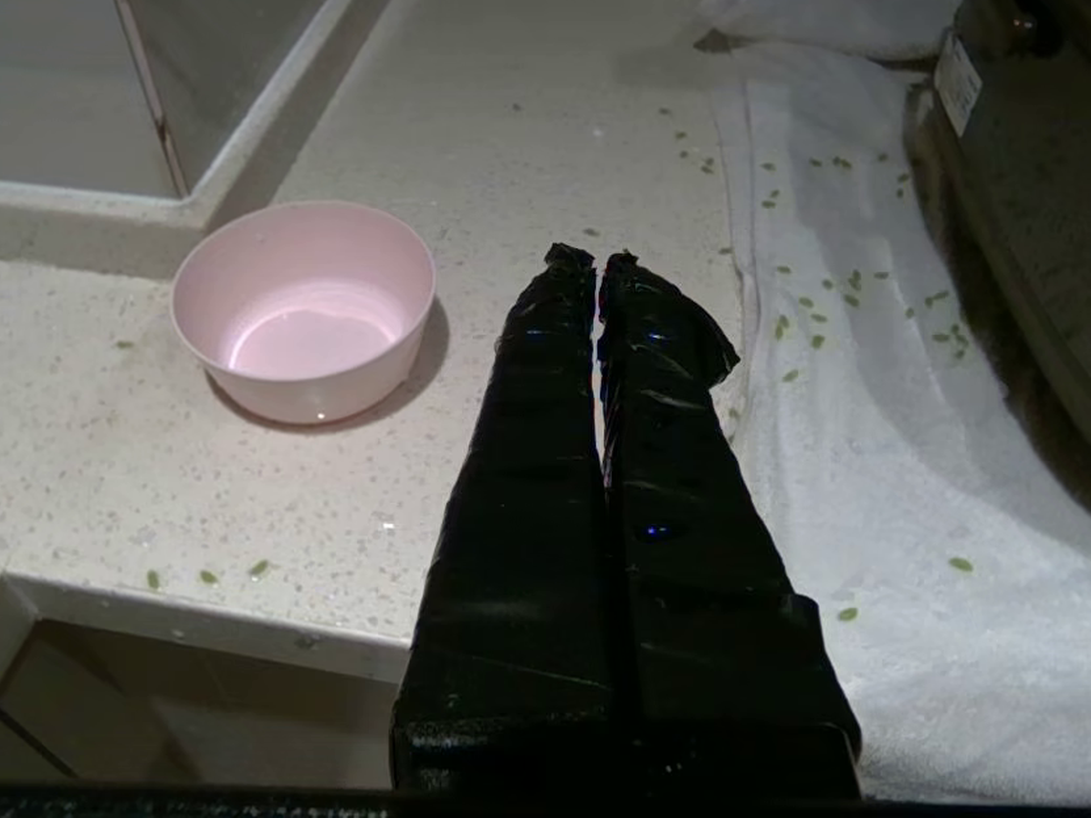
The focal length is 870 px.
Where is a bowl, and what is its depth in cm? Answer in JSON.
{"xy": [302, 288], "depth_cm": 43.9}
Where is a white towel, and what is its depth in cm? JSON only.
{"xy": [1090, 658], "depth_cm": 31.8}
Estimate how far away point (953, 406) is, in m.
0.402
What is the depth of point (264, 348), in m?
0.417
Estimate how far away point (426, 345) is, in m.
0.427
